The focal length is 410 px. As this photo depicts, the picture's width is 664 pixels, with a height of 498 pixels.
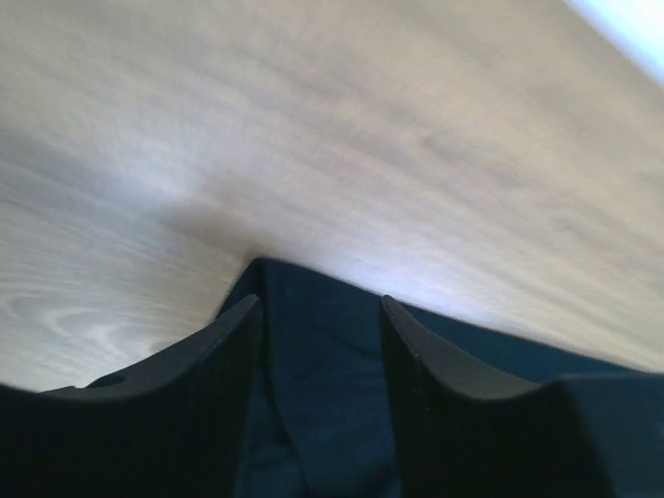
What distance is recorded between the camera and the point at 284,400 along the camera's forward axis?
0.23 metres

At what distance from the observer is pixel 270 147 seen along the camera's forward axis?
0.716 feet

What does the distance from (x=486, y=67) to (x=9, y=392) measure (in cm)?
28.1

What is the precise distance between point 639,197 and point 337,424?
278mm

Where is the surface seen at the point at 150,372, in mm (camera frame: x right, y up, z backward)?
(-37, -23, -80)

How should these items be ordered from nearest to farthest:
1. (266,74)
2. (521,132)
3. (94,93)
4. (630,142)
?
(94,93)
(266,74)
(521,132)
(630,142)

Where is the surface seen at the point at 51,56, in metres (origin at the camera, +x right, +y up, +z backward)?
(-0.130, 0.091, -0.184)

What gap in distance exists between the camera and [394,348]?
109 millimetres

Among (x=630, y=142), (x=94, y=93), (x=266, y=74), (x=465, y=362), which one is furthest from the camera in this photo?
(x=630, y=142)

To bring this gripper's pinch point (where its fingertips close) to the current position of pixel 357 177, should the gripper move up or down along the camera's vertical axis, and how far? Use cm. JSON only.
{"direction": "up", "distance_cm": 6.1}

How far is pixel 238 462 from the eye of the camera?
115 millimetres

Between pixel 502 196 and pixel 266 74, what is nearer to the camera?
pixel 266 74

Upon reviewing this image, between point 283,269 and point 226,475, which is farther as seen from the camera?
point 283,269

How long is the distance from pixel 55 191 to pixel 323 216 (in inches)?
5.21

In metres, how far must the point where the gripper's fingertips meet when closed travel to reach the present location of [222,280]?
0.09

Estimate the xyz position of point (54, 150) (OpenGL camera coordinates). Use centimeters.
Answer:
(-13.1, 4.9, -18.8)

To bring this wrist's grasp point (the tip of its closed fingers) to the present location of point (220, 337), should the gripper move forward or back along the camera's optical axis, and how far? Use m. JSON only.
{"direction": "back", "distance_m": 0.046}

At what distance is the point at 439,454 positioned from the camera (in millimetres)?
63

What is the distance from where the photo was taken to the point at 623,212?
30.0 cm

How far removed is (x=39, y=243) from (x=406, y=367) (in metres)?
0.19

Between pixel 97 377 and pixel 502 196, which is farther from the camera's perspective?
pixel 502 196

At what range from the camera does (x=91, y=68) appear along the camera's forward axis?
189mm

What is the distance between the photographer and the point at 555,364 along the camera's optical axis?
29.3cm

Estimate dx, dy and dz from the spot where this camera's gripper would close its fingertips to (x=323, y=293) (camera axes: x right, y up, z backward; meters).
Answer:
(-0.001, -0.006, -0.083)

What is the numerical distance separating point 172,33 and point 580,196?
0.912 feet

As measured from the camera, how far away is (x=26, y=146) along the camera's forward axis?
18.5cm

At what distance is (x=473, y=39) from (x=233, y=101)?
15.3 cm
